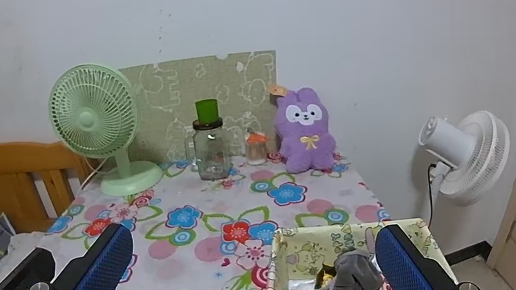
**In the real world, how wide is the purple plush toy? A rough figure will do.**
0.12m, roughly.

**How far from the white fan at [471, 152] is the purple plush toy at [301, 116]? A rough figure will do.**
It comes to 0.50m.

